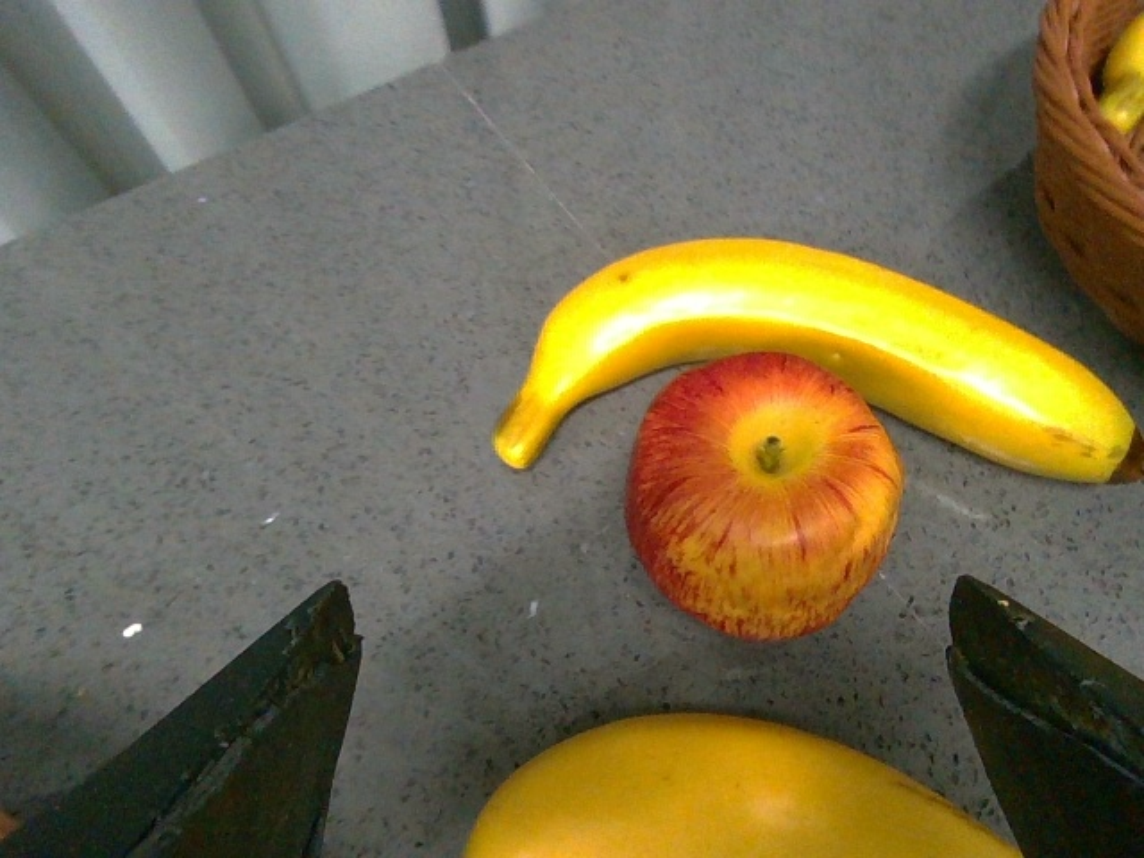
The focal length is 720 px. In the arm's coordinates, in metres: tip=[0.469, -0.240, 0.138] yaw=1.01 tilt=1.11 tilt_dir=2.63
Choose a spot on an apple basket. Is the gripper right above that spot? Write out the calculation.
Apple basket: at (1085, 165)
Where the gripper would land: (634, 717)
Offset right in the image ≈ 0.139 m
Offset up in the image ≈ 0.147 m
Image right, in the arm's axes = (cos(yaw), sin(yaw)) = (cos(1.01), sin(1.01)) = (0.532, 0.847)
Image up, in the arm's axes = (-sin(yaw), cos(yaw)) = (-0.847, 0.532)
Move = offset right × image right + offset up × image up = 0.139 × (0.532, 0.847) + 0.147 × (-0.847, 0.532) = (-0.051, 0.196) m
Target = tip + move = (0.469, -0.240) + (-0.051, 0.196) = (0.418, -0.044) m
Distance to move = √((-0.051)² + 0.196²) = 0.203 m
Lined up (within 0.02 m)? 0.203 ≥ 0.02, so no
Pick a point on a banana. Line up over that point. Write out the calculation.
Banana: at (932, 358)
Where the gripper would land: (634, 717)
Offset right in the image ≈ 0.092 m
Offset up in the image ≈ 0.100 m
Image right, in the arm's axes = (cos(yaw), sin(yaw)) = (cos(1.01), sin(1.01)) = (0.532, 0.847)
Image up, in the arm's axes = (-sin(yaw), cos(yaw)) = (-0.847, 0.532)
Move = offset right × image right + offset up × image up = 0.092 × (0.532, 0.847) + 0.100 × (-0.847, 0.532) = (-0.036, 0.131) m
Target = tip + move = (0.469, -0.240) + (-0.036, 0.131) = (0.433, -0.109) m
Distance to move = √((-0.036)² + 0.131²) = 0.136 m
Lined up before the move (within 0.02 m)? 0.136 ≥ 0.02, so no
